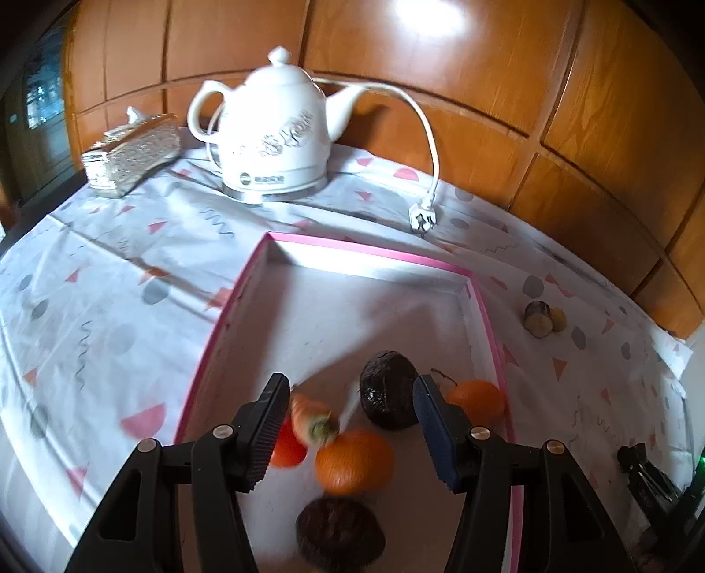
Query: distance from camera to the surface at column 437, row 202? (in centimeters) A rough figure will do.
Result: 37 centimeters
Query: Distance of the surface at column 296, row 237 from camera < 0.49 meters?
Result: yes
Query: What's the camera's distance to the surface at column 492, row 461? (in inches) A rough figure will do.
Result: 2 inches
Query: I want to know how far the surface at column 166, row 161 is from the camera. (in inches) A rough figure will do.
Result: 14 inches
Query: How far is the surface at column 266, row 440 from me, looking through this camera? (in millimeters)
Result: 79 millimeters
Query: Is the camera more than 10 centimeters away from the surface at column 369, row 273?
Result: yes
